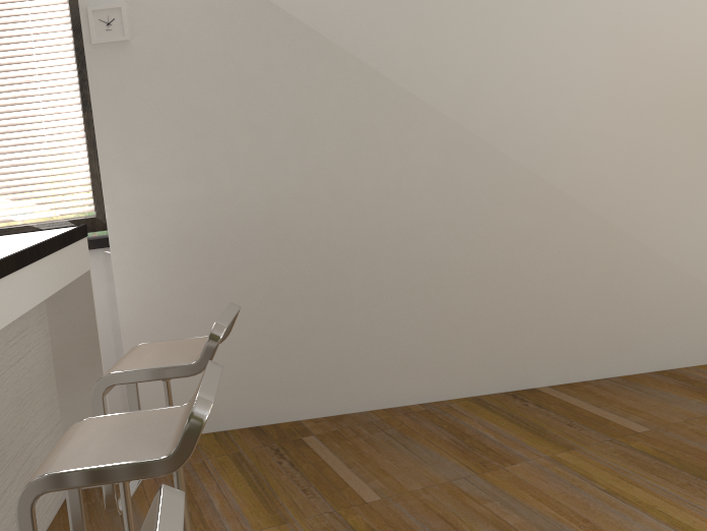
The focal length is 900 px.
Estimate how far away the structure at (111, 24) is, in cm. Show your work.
Endpoints: (89, 25), (128, 20)
Actual size ~ 19.1 cm
Apparent size = sqrt((128 - 89)**2 + (25 - 20)**2) = 39 px
Depth = focal length * actual size / apparent size = 900 * 19.1 / 39 = 440.8 cm
